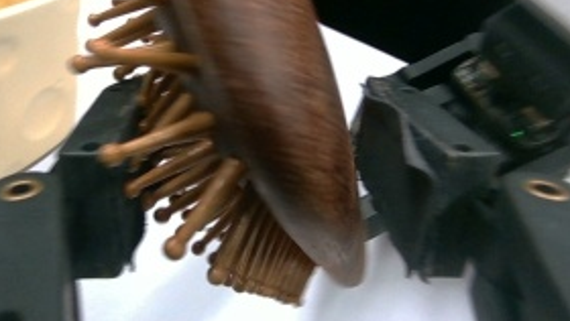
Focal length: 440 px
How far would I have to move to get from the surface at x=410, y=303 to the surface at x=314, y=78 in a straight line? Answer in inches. 9.0
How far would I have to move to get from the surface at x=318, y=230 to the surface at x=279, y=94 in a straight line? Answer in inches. 1.1
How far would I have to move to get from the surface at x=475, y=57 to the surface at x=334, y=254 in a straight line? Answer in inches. 6.0
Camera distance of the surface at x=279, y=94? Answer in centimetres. 8.1
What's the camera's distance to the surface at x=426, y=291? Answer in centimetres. 29.0
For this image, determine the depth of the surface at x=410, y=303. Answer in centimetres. 27.9
